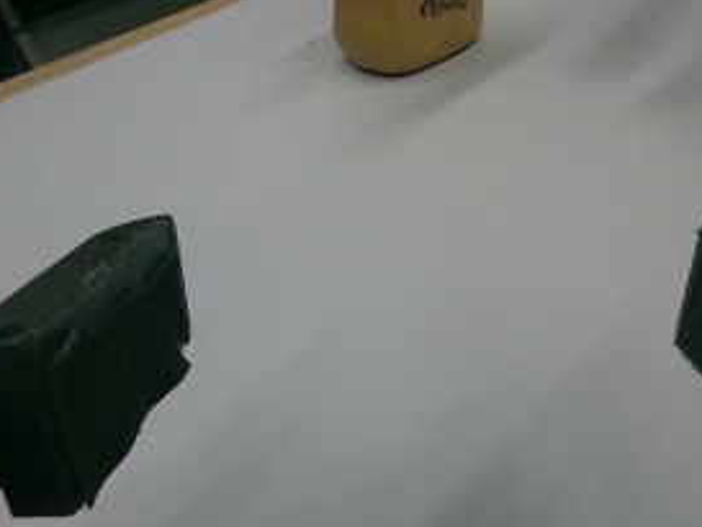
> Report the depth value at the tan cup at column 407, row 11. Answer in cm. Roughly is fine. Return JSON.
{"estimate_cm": 28}
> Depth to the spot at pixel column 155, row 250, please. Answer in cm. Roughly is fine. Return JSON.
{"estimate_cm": 9}
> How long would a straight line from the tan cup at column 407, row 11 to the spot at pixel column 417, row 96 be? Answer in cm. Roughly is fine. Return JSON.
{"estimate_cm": 4}
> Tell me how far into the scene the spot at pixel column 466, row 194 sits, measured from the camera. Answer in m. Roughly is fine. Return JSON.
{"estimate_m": 0.22}
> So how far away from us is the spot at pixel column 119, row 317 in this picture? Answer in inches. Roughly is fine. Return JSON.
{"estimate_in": 3}
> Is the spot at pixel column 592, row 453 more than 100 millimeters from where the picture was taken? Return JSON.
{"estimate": true}
